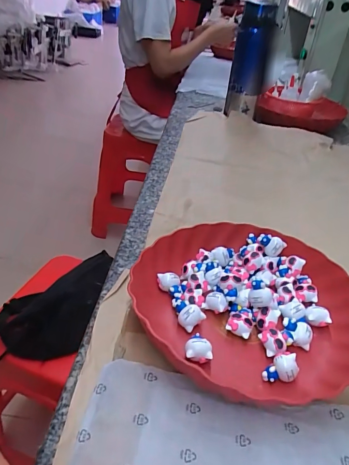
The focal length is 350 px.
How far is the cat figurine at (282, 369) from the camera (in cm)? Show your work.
Opposite edges: (262, 371), (298, 371)
Physical span ≈ 3.4 cm
Span in pixels = 298 - 262 = 36 px
Distance = focal length · physical span / span in pixels = 350 · 3.4 / 36 = 33.1 cm
